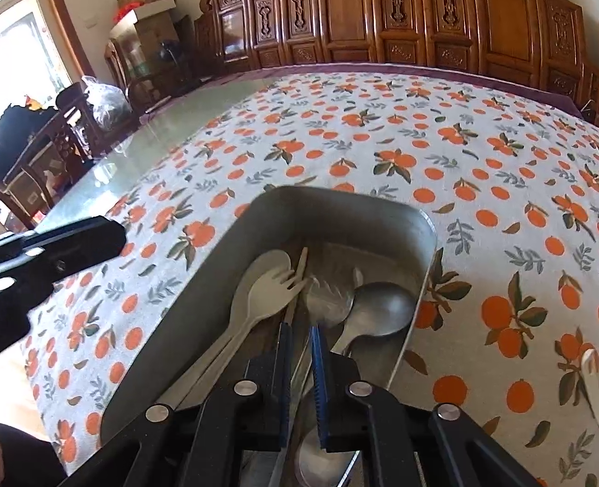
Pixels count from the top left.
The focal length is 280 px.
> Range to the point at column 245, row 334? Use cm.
17.9 cm.
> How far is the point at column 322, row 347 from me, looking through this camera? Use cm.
10.1 cm.
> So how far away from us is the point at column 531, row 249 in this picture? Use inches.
6.8 in.
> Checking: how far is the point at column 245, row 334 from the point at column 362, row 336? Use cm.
7.6 cm.
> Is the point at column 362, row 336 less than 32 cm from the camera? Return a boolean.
True
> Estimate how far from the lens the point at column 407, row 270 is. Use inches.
7.3 in.
